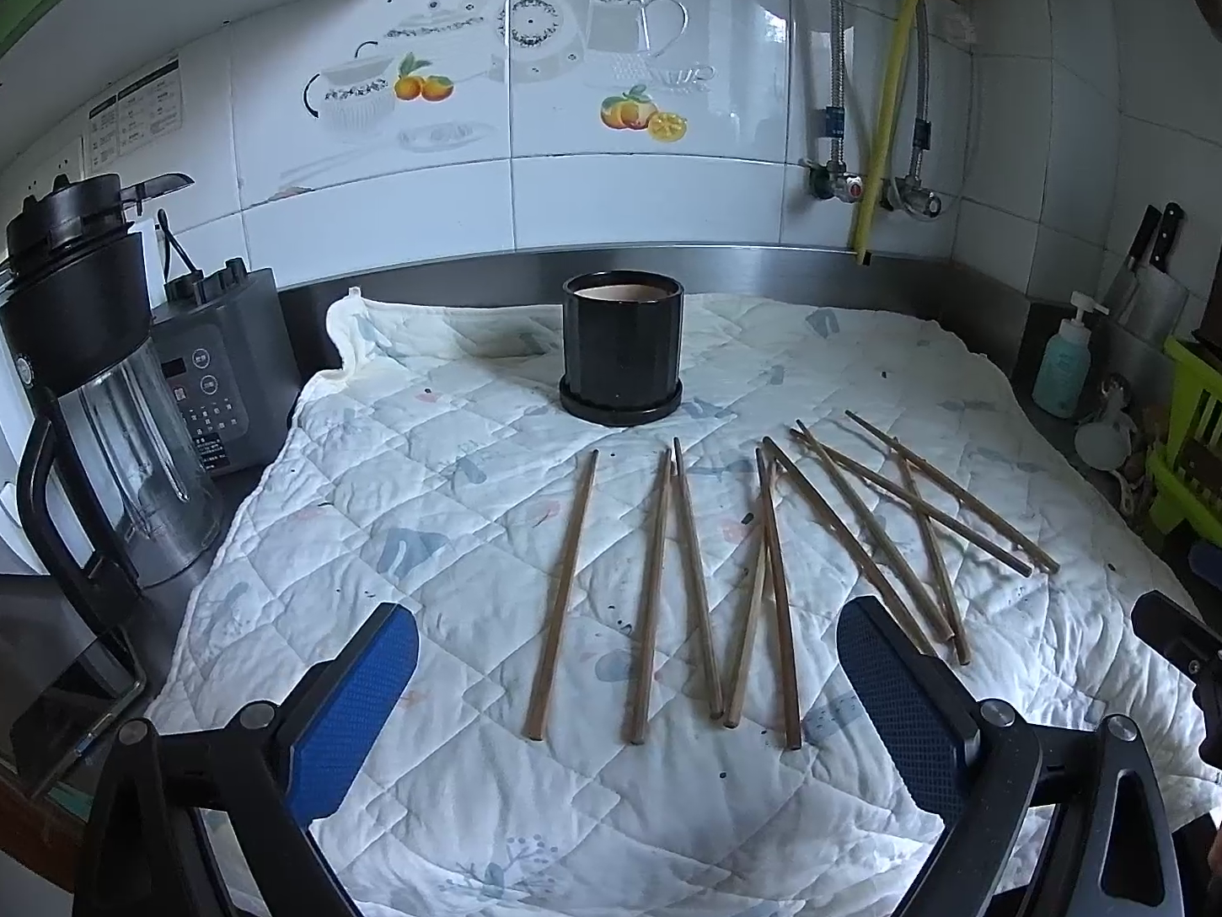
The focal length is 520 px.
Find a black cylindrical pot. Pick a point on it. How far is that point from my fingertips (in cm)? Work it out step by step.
Where the fingertips would meet: at (625, 588), depth ≈ 13.1 cm
Black cylindrical pot: at (623, 318), depth ≈ 39.9 cm
Ahead = object depth - fingertip depth = 39.9 - 13.1 = 26.8 cm
Right of the fingertips ≈ -0.2 cm
Down from the fingertips ≈ -14.1 cm
Distance = √(ahead² + right² + down²) = √(26.8² + (-0.2)² + (-14.1)²) = 30.3 cm
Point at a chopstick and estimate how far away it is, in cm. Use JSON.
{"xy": [543, 679], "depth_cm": 23.9}
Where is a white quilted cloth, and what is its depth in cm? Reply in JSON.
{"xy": [421, 481], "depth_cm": 37.3}
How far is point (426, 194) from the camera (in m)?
0.491
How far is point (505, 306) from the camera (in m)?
0.557
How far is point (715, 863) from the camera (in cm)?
16.6
